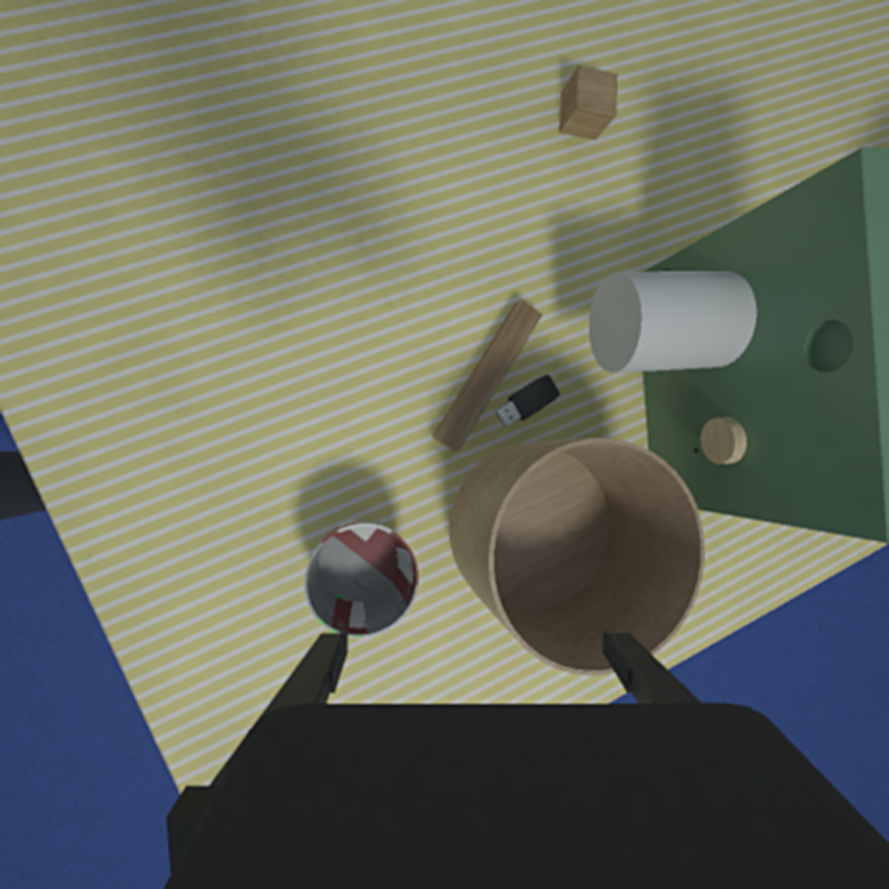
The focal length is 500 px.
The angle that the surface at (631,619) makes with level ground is 90°.
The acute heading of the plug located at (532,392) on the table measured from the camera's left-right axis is 32°.
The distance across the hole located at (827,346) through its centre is 2.3 cm.
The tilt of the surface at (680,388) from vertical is 0°.
